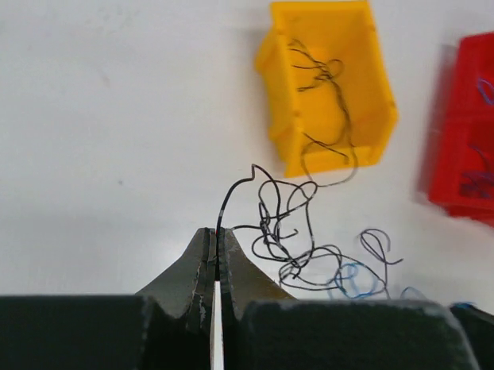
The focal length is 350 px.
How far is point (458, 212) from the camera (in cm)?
43.1
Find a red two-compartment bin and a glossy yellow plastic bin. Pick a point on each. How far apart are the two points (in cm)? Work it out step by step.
Red two-compartment bin: at (492, 186), depth ~ 46.1 cm
Glossy yellow plastic bin: at (330, 27), depth ~ 39.6 cm
Gap across the image ~ 30.1 cm
Depth gap = 46.1 - 39.6 = 6.5 cm
Straight-line distance = sqrt(gap across the image**2 + depth gap**2) = sqrt(30.1**2 + 6.5**2) = 30.8 cm
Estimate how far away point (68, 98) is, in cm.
37.7
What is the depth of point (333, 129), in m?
0.432
